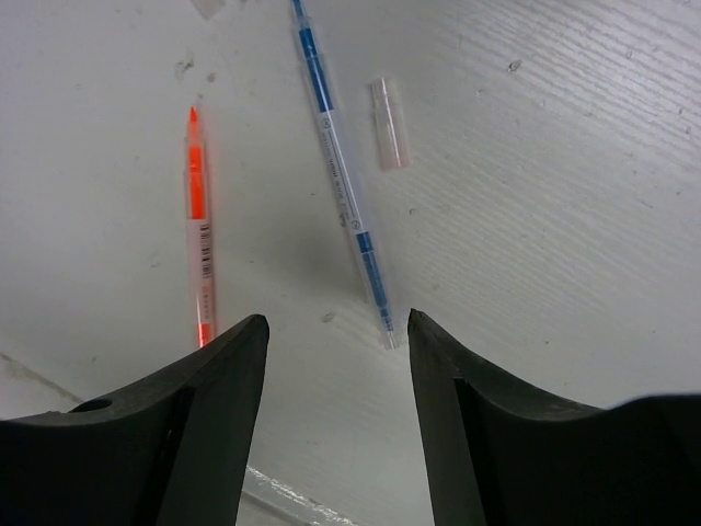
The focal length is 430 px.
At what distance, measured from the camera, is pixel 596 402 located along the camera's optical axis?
0.184 metres

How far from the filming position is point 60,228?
204 mm

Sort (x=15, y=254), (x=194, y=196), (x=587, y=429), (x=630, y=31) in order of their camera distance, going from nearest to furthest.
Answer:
(x=587, y=429)
(x=630, y=31)
(x=194, y=196)
(x=15, y=254)

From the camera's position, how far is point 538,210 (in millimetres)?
167

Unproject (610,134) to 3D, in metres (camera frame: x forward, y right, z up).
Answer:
(0.156, 0.094, 0.048)

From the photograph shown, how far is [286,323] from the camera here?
0.649 feet

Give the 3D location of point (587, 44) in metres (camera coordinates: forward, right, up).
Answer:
(0.149, 0.082, 0.077)

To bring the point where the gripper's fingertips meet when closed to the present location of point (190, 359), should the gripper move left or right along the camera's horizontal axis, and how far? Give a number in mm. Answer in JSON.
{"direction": "left", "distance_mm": 33}

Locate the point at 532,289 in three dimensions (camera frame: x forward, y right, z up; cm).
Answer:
(17.5, 7.3, -1.0)

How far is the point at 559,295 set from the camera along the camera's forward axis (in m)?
0.174

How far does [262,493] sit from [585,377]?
170mm

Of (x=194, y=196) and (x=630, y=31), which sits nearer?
(x=630, y=31)

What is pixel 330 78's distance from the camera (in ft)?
0.546

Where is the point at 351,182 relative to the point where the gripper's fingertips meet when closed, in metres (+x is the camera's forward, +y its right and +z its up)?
(0.027, 0.005, 0.053)

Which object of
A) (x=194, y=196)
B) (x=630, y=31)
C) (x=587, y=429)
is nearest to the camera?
(x=587, y=429)

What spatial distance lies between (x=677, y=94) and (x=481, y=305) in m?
0.102

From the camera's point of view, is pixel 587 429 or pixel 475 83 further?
pixel 475 83

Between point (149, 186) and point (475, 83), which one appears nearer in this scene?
point (475, 83)

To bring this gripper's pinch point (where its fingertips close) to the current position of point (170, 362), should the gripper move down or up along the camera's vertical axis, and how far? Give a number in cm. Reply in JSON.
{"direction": "down", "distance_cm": 2.9}

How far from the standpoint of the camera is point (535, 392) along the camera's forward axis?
3.12 inches

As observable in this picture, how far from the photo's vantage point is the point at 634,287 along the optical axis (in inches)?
6.65

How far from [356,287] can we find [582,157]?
0.101 meters

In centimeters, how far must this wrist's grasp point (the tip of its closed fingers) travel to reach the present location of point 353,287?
4.0

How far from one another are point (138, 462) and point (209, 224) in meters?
0.143

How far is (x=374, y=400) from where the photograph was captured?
201 millimetres

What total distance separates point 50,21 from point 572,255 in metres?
0.233

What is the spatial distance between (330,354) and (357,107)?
4.21 inches
